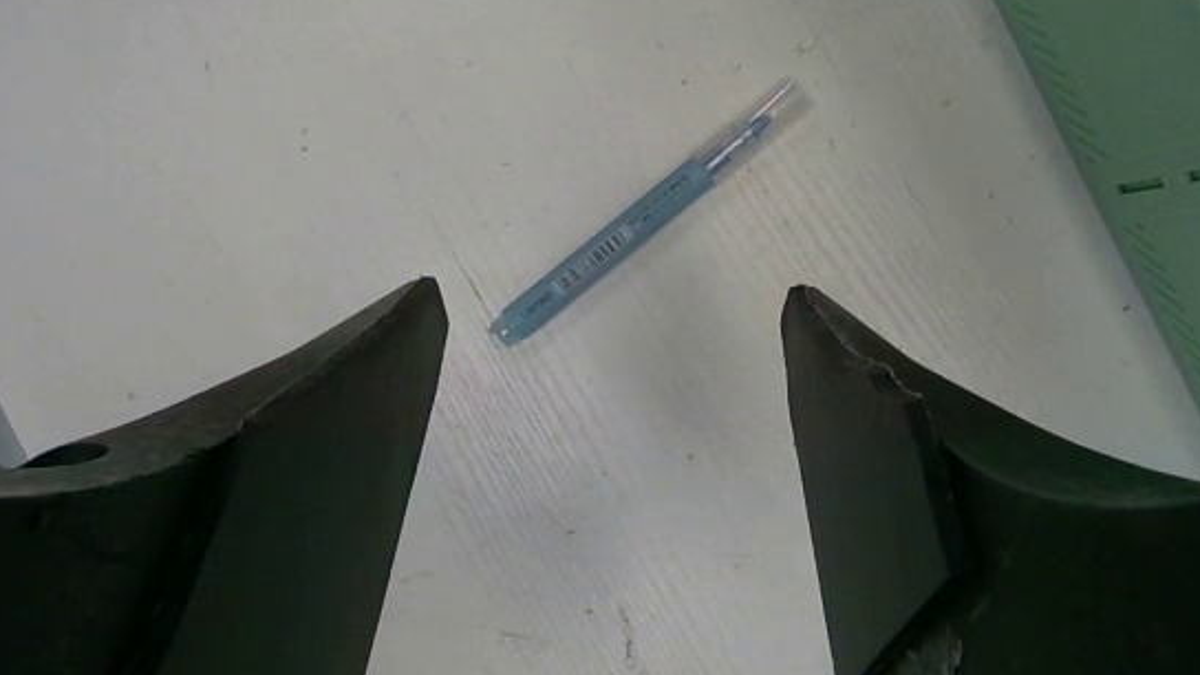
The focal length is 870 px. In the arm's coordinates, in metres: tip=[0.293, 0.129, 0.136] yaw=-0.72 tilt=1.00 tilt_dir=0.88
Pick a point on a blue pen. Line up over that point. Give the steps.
Blue pen: at (643, 212)
Going straight down, the gripper lands at: (644, 306)
Gap right in the image ≈ 0.000 m
Gap up in the image ≈ 0.028 m
Image right, in the arm's axes = (cos(yaw), sin(yaw)) = (cos(-0.72), sin(-0.72)) = (0.752, -0.659)
Image up, in the arm's axes = (-sin(yaw), cos(yaw)) = (0.659, 0.752)
Move = gap right * image right + gap up * image up = 0.000 * (0.752, -0.659) + 0.028 * (0.659, 0.752) = (0.018, 0.021) m
Target = tip + move = (0.293, 0.129) + (0.018, 0.021) = (0.311, 0.150) m
Length of the move = sqrt(0.018^2 + 0.021^2) = 0.028 m
Lined up before the move (within 0.02 m)? 0.028 >= 0.02, so no
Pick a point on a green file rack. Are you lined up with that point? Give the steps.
Green file rack: at (1132, 1)
Going straight down, the gripper lands at: (644, 306)
Gap right in the image ≈ 0.117 m
Gap up in the image ≈ 0.071 m
Image right, in the arm's axes = (cos(yaw), sin(yaw)) = (cos(-0.72), sin(-0.72)) = (0.752, -0.659)
Image up, in the arm's axes = (-sin(yaw), cos(yaw)) = (0.659, 0.752)
Move = gap right * image right + gap up * image up = 0.117 * (0.752, -0.659) + 0.071 * (0.659, 0.752) = (0.135, -0.024) m
Target = tip + move = (0.293, 0.129) + (0.135, -0.024) = (0.428, 0.105) m
Length of the move = sqrt(0.135^2 + (-0.024)^2) = 0.137 m
Lined up (within 0.02 m)? 0.137 >= 0.02, so no
